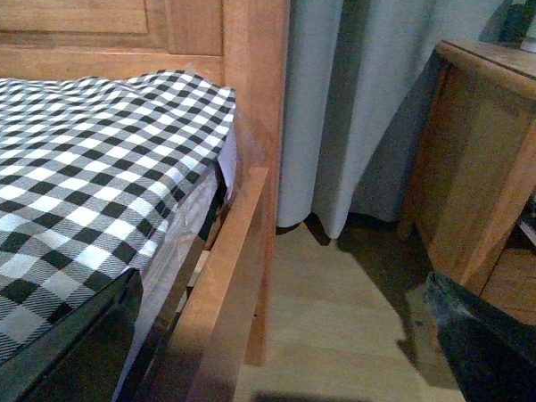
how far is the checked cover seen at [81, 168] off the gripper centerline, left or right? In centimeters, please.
For the checked cover: 11.1 cm left.
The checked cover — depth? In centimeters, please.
The camera is 21.5 cm from the checked cover.
